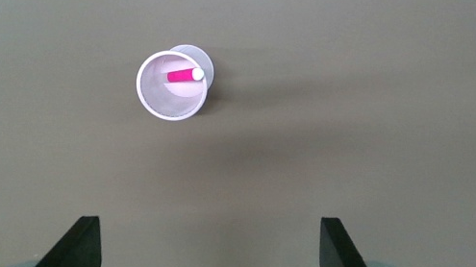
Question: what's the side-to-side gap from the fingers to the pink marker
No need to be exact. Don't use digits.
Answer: two inches to the left

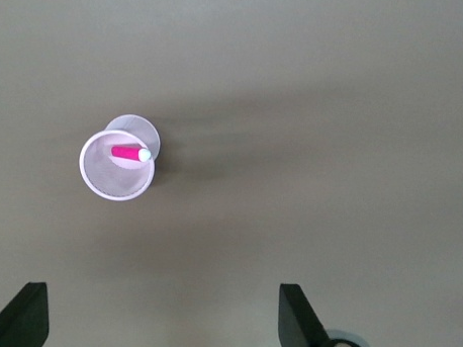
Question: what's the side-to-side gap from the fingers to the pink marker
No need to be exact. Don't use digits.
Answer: two inches to the left

